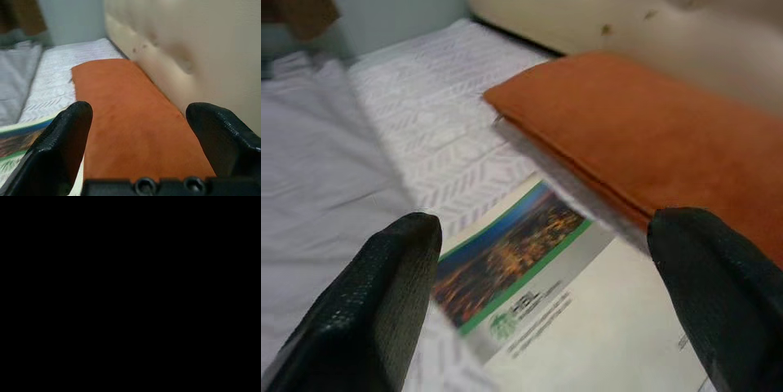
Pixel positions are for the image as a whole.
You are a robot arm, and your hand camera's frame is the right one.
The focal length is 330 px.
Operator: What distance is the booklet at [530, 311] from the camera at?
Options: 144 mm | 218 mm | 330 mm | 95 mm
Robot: 330 mm
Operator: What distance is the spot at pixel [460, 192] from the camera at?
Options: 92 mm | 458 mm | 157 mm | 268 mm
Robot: 458 mm
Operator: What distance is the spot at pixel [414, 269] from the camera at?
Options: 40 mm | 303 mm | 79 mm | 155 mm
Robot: 79 mm
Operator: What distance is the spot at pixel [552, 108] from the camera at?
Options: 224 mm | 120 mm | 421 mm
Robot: 421 mm
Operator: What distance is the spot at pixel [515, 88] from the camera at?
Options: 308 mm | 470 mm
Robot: 470 mm
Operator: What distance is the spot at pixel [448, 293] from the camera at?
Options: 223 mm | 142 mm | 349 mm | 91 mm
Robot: 349 mm
